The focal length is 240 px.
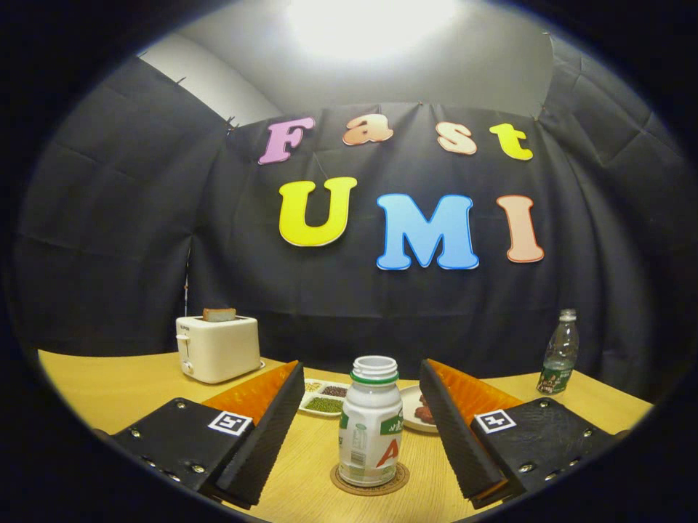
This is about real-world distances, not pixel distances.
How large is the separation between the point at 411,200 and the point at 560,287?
2.021 feet

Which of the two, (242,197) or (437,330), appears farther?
(242,197)

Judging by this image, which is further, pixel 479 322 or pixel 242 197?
pixel 242 197

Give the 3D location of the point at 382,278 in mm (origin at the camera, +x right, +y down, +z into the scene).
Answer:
(100, 58, 705)

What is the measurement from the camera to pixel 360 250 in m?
0.736

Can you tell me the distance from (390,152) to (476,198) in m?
0.358

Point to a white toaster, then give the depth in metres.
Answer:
[217,347], 0.439 metres

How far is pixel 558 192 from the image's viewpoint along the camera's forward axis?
0.605m

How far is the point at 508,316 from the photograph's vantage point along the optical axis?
23.32 inches

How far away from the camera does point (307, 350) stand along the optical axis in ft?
2.362

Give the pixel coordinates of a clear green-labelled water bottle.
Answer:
(560,352)

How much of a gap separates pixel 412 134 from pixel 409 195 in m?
0.317

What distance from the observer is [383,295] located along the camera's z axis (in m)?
0.695

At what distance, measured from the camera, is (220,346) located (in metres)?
0.448

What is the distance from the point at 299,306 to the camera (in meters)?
0.749

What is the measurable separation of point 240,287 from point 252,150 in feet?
2.332

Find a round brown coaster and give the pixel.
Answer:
[370,490]

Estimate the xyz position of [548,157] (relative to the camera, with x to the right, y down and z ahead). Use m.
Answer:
(0.816, -0.515, 0.632)

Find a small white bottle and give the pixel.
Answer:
(370, 425)

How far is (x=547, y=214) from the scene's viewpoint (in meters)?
0.609
